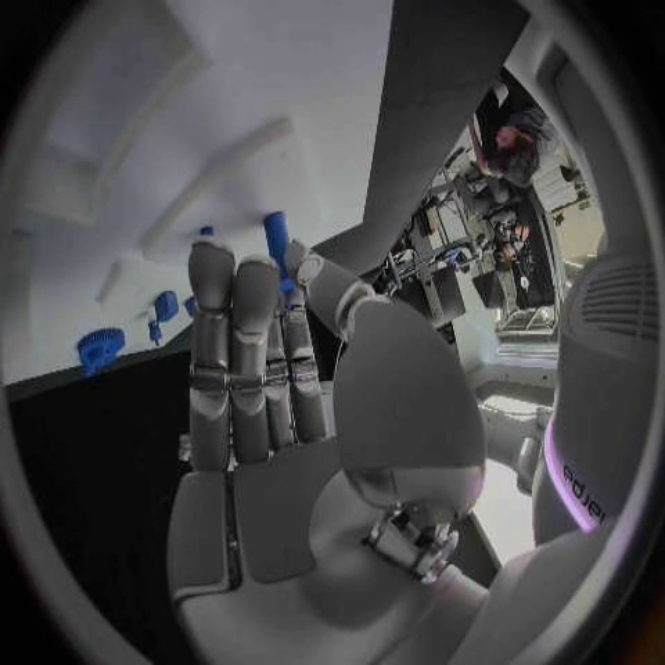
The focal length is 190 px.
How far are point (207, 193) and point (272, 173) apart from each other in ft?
0.127

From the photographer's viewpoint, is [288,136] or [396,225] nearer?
[288,136]

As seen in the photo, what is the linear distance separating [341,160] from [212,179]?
0.083m

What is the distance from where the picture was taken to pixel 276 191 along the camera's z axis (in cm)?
10.8

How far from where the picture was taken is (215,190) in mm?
80

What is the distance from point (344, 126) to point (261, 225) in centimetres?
8.5

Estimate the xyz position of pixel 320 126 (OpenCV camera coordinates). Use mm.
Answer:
(-5, -88, 77)

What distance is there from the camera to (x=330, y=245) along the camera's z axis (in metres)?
0.265

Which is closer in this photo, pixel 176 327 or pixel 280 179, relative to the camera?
pixel 280 179

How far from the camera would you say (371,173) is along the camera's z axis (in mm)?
139

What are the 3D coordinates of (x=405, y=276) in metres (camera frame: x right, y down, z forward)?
(0.539, -0.315, 1.250)

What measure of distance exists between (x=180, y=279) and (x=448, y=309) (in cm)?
143.4

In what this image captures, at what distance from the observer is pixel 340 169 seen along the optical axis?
0.381ft

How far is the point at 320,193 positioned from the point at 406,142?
0.252 feet

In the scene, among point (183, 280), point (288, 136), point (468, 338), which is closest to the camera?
point (288, 136)

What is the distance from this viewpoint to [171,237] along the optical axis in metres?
0.087

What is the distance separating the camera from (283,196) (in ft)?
0.379

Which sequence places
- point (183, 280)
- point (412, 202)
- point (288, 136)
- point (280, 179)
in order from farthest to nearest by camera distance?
1. point (412, 202)
2. point (183, 280)
3. point (280, 179)
4. point (288, 136)

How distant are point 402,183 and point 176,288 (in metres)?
0.243

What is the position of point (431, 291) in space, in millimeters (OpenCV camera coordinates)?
(674, -211, 1120)

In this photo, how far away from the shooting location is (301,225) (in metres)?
0.166

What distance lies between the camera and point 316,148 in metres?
0.090

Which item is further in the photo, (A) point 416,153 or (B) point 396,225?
(B) point 396,225
